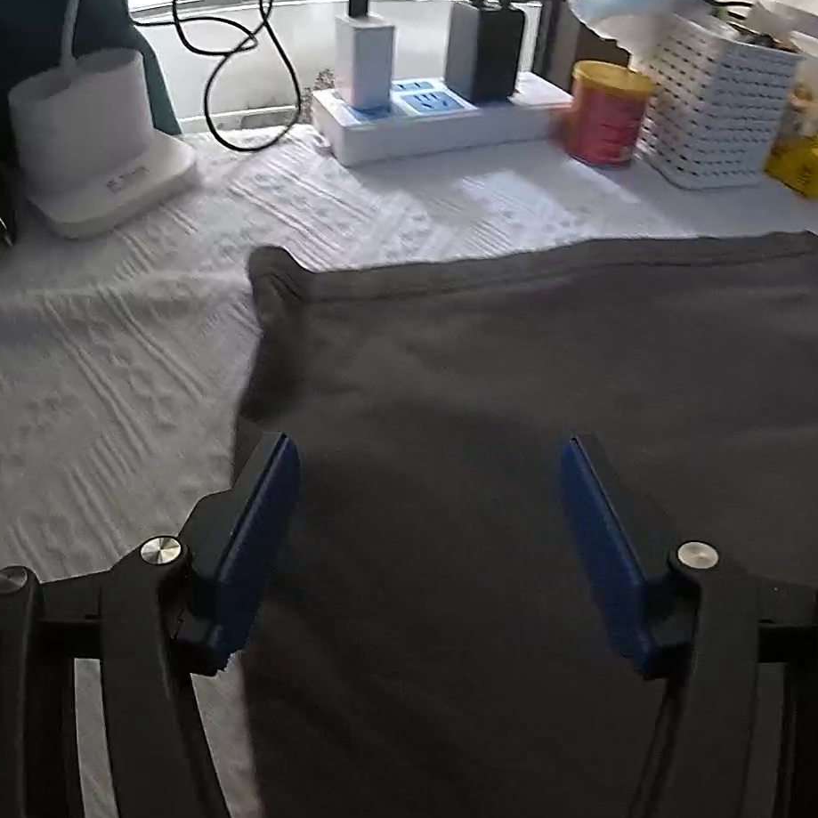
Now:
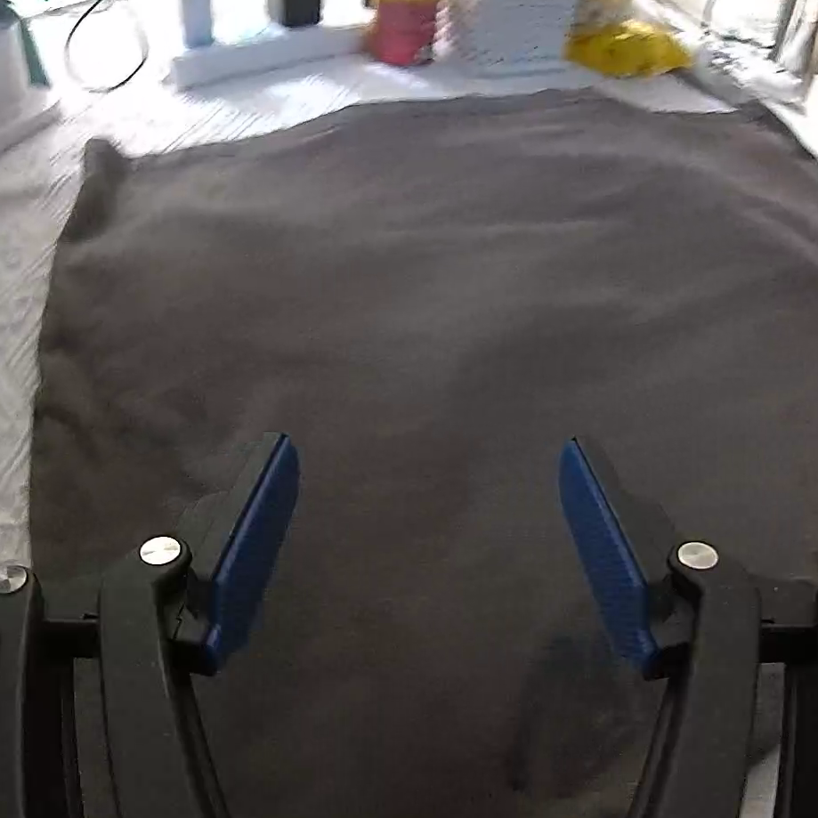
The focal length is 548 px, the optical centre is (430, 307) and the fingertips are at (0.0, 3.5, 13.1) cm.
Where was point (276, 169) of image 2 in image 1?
[506, 325]
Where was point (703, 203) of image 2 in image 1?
out of view
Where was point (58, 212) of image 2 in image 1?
[219, 346]
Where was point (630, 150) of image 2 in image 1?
out of view
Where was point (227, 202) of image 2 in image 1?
[451, 369]
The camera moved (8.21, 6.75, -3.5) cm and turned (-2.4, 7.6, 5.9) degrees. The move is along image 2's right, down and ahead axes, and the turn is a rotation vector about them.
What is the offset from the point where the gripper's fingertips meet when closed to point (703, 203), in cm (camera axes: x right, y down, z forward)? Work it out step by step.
Same point in image 1: out of view, so can't triangulate
Estimated depth ≈ 27.7 cm
Right of the camera ≈ 15.4 cm
Down from the camera ≈ -5.9 cm
From the fingertips = (right, down, depth) − fingertips = (15.4, -5.9, 27.7) − (0.0, 3.5, 13.1) = (15.4, -9.4, 14.6) cm
Between the fingers? no
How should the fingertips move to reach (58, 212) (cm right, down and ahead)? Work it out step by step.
Same point in image 1: (219, 346)
Lens distortion: too large to triangulate
Estimated depth ≈ 23.8 cm
Right of the camera ≈ -19.7 cm
Down from the camera ≈ -5.0 cm
From the fingertips = (right, down, depth) − fingertips = (-19.7, -5.0, 23.8) − (0.0, 3.5, 13.1) = (-19.7, -8.5, 10.7) cm
Between the fingers? no
